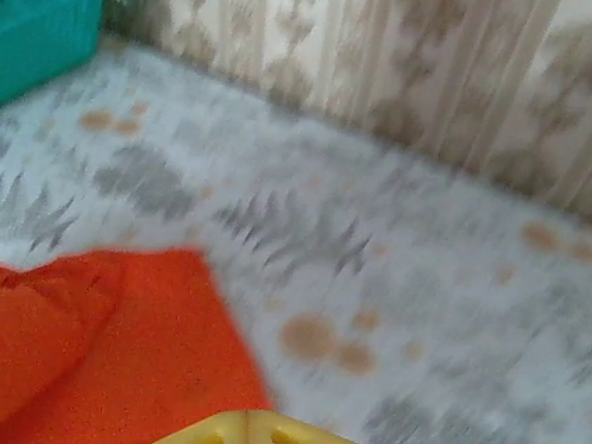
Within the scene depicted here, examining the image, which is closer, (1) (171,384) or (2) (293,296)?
(1) (171,384)

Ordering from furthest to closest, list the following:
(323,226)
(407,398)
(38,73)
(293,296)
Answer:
(38,73)
(323,226)
(293,296)
(407,398)

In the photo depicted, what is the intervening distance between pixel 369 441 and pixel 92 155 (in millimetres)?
407

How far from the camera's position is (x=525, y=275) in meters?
0.53

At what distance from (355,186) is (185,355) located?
267mm

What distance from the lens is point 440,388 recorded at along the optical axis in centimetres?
44.3

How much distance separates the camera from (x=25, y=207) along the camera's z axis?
0.53 meters

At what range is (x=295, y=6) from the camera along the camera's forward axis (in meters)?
0.60

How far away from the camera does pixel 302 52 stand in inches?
25.00

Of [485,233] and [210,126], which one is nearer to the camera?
[485,233]

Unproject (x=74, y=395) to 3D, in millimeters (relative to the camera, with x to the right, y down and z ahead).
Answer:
(-159, 125, 376)

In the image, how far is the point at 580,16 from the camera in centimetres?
48.0

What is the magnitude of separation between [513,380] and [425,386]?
0.240 ft

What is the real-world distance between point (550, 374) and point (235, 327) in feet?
0.86

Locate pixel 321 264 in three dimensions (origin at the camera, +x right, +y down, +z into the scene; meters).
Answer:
(0.023, 0.040, 0.515)

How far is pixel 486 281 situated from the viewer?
0.52m

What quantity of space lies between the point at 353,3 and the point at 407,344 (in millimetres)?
343

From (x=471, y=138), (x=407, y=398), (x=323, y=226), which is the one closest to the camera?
(x=407, y=398)

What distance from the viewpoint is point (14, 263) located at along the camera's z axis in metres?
0.48

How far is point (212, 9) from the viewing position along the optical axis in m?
0.66

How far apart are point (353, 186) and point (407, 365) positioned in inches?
8.19

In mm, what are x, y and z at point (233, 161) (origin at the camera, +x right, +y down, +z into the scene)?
(-69, -67, 599)

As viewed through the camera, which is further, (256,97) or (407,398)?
(256,97)
